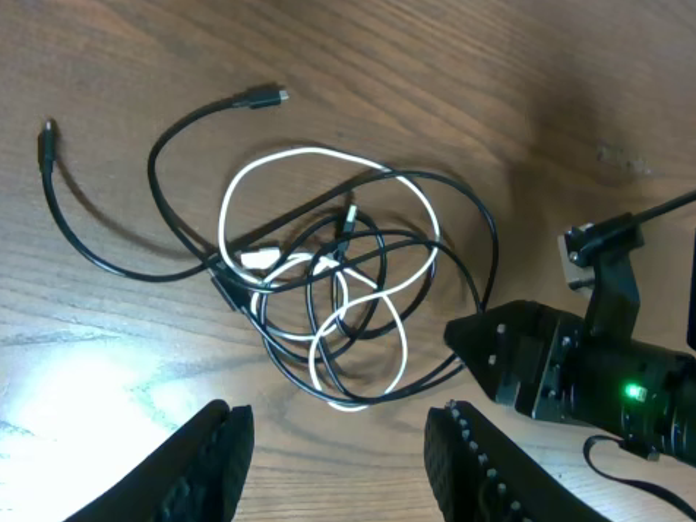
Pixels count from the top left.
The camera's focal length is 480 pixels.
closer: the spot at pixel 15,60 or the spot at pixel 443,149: the spot at pixel 15,60
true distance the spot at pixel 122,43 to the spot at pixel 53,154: 8 cm
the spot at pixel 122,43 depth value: 28 cm
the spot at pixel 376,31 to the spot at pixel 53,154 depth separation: 7 cm
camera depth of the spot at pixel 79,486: 30 cm
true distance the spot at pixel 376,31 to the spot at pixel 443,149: 10 cm
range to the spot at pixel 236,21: 30 cm
